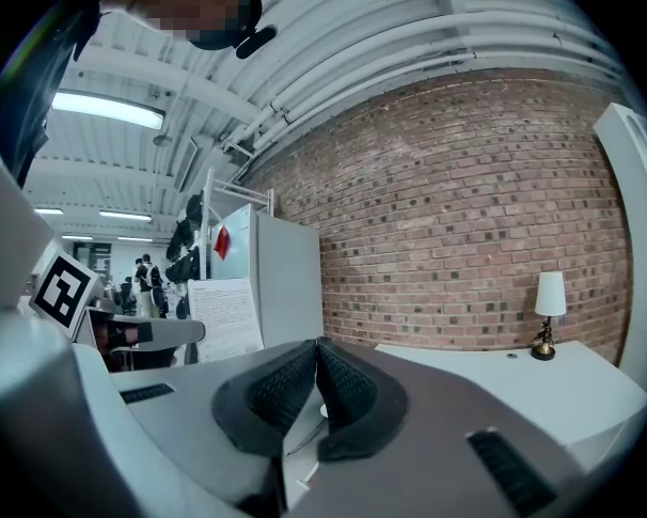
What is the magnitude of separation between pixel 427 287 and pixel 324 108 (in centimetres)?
146.9

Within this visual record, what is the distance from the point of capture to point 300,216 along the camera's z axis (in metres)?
1.304

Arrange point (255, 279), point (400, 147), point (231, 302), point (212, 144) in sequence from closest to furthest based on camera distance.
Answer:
point (231, 302), point (255, 279), point (400, 147), point (212, 144)

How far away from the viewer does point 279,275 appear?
30.99 inches

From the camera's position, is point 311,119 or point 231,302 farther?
point 311,119

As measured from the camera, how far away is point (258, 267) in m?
0.689

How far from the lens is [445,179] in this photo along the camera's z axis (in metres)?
0.714

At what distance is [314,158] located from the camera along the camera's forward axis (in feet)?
4.070

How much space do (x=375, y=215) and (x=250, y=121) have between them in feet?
4.990

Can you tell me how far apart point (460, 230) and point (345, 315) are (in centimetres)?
85.5

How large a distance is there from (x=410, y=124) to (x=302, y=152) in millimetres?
938

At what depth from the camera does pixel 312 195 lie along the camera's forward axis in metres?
1.241

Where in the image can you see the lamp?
(550, 296)

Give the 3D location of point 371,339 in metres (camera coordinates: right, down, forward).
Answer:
(0.302, 0.508, 0.944)

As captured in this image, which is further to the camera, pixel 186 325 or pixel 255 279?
pixel 255 279

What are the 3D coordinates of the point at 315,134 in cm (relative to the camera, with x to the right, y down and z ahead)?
(-6.7, -114.3, 124.7)

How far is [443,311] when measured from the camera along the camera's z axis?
0.723 metres

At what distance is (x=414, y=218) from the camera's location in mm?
823
